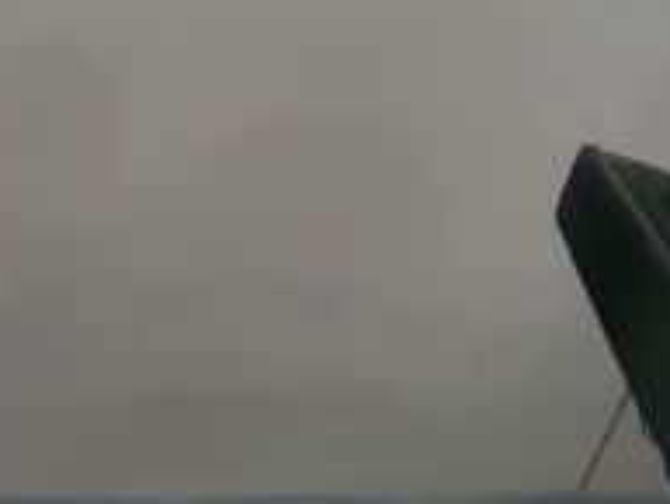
Prompt: Guess how far the surface at (501,328) is from the lens. Measure in meters.
Response: 0.66 m

Prompt: From where this photo was taken, how far away is the surface at (546,116) in meters?
Response: 0.54 m

Prompt: Length of the straight line joining the surface at (512,185) and the surface at (501,328) in meters?
Response: 0.11 m

Prompt: Quick one: depth of the surface at (522,258) in meters?
Response: 0.62 m

Prompt: Is the surface at (512,185) more remote from the camera than the surface at (300,1)?
Response: yes

Prompt: The surface at (466,78) and the surface at (522,258): distance in meters?
Response: 0.14 m

Prompt: How far away does the surface at (466,78) sit from the point where this was shot in meters?
Response: 0.51 m

